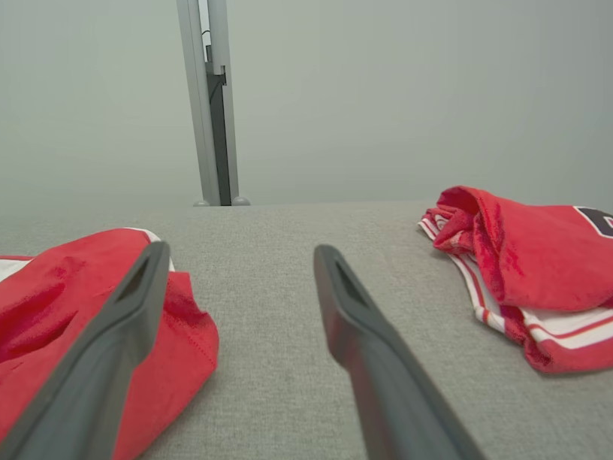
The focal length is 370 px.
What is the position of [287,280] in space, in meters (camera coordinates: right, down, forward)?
(-0.016, 0.041, 0.295)

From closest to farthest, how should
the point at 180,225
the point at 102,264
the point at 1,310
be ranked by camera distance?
the point at 1,310 < the point at 102,264 < the point at 180,225

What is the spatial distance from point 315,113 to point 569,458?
2.097ft

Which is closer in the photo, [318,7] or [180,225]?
[180,225]

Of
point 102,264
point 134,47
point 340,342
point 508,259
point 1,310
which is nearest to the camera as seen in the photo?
point 340,342

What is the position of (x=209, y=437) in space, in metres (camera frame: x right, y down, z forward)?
(-0.049, 0.106, 0.173)

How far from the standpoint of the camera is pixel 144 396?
16.0 cm

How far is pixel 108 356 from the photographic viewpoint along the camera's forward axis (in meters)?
0.063

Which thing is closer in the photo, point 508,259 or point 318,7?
point 508,259

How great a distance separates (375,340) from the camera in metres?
0.077

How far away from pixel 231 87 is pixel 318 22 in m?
0.180

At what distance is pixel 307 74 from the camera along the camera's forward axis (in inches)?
26.98

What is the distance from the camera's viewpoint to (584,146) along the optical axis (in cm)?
77.8

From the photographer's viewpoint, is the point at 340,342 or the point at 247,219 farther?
the point at 247,219

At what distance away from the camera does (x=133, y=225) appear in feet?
1.258

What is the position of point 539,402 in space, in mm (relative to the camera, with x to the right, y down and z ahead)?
(127, 94, 209)

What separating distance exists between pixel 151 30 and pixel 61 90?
0.692 ft

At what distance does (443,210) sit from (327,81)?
0.419 metres

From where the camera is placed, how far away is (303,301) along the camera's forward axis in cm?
27.3

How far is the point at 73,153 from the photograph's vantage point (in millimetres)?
698

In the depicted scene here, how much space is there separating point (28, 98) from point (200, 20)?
1.198 feet

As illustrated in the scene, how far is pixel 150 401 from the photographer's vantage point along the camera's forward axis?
16.2cm

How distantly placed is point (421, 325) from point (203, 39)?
0.622 metres
